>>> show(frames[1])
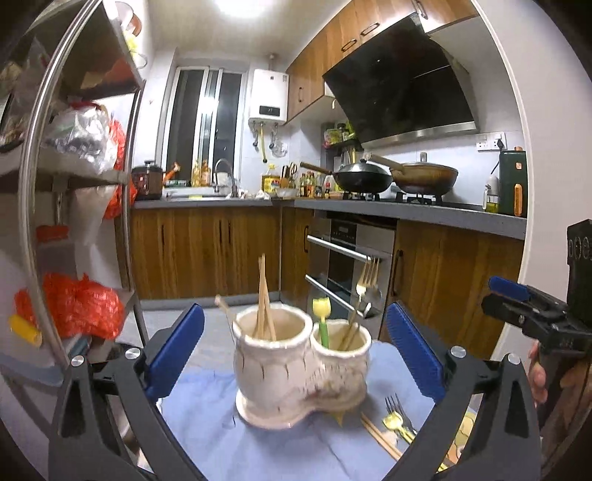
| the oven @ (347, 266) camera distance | 36 inches |
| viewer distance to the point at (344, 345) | 11 inches |
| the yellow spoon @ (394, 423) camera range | 8 inches |
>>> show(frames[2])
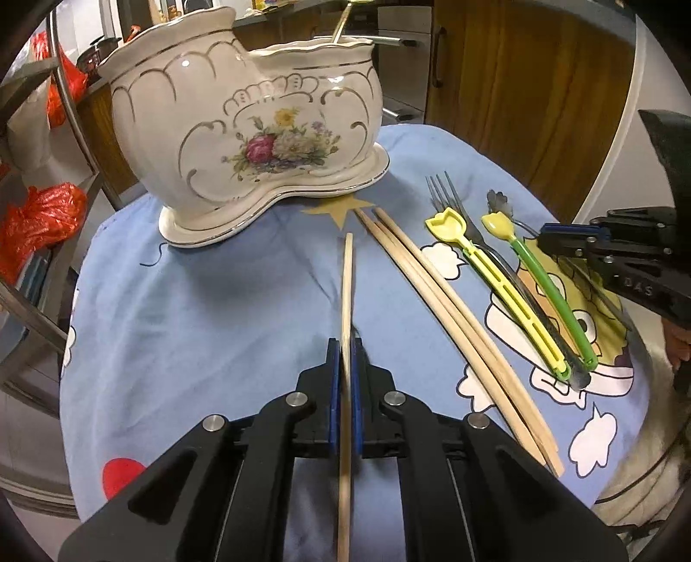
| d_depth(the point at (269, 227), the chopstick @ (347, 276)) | 1 inch |
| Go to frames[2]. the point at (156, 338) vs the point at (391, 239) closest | the point at (156, 338) |
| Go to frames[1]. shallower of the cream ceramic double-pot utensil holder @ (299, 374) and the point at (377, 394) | the cream ceramic double-pot utensil holder @ (299, 374) |
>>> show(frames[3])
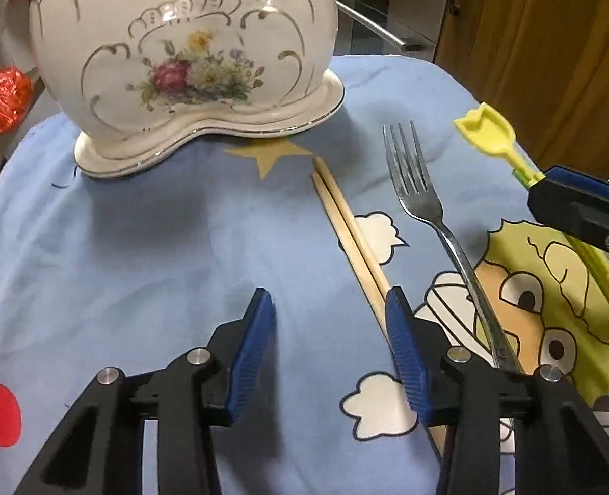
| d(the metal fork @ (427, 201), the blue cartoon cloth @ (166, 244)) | 5 inches |
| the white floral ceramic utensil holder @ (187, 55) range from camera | 5 inches |
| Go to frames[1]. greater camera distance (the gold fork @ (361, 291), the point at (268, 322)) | the gold fork @ (361, 291) |
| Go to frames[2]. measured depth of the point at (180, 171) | 4 inches |
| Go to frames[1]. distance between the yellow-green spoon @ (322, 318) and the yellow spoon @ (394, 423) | 7 inches |
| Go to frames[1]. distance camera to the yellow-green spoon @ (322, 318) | 11 inches |
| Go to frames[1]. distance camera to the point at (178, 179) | 74 inches |
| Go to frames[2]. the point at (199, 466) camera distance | 2 inches |
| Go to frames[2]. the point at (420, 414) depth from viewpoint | 3 inches |
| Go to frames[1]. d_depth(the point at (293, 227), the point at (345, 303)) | 23 inches |
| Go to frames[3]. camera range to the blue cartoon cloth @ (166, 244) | 6 inches |
